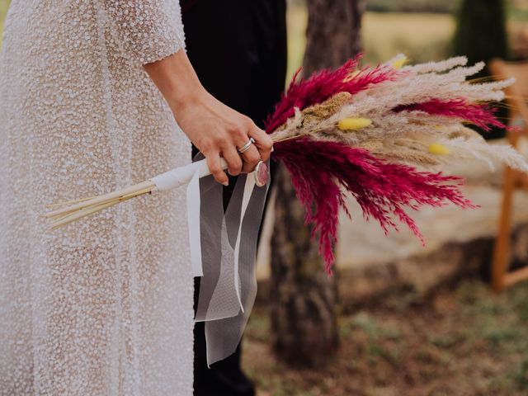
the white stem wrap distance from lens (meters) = 1.13
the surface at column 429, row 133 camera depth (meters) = 1.22
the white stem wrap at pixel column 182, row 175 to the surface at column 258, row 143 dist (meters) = 0.10
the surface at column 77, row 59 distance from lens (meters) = 1.13
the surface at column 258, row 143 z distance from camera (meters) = 1.11
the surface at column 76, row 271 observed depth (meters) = 1.17
